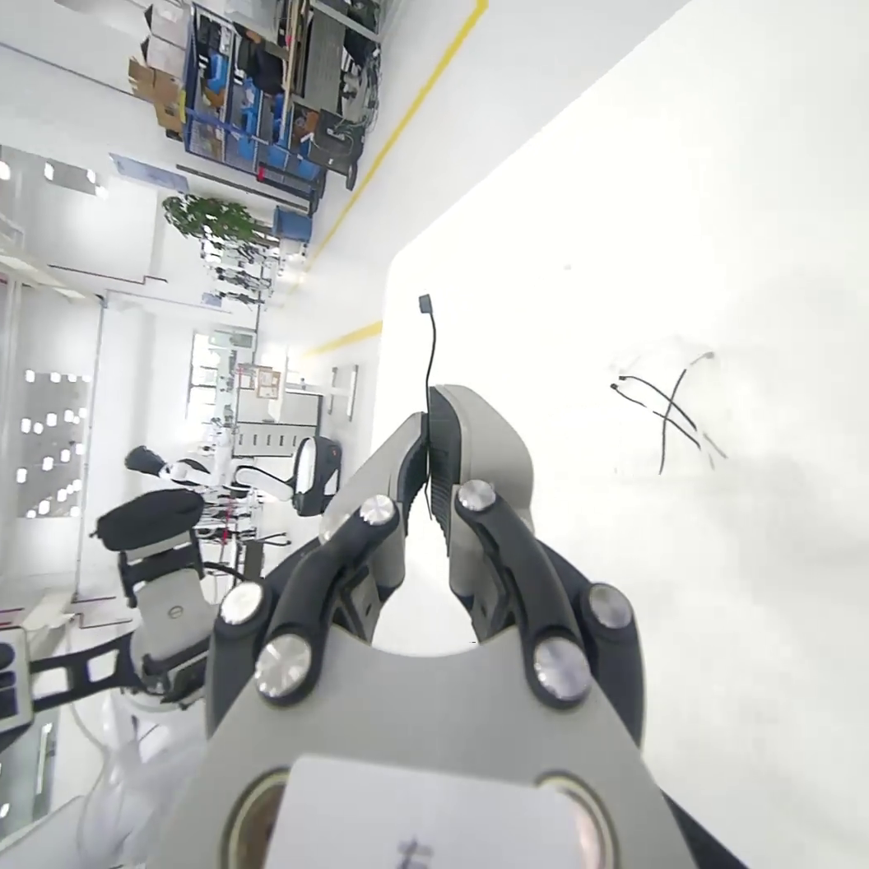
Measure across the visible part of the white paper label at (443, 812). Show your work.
Real span ≈ 3.5 cm
Edge pixels: (279, 812), (572, 812)
Apparent span = 572 − 279 = 293 px
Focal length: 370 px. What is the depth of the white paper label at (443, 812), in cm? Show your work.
Depth = focal length × real span ÷ apparent span = 370 × 3.5 ÷ 293 = 4.4 cm
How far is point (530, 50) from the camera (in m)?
1.523
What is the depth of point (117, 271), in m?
5.430
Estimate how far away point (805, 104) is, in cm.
21.7
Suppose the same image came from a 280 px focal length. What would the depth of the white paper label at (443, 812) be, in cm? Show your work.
Depth = focal length × real span ÷ apparent span = 280 × 3.5 ÷ 293 = 3.3 cm
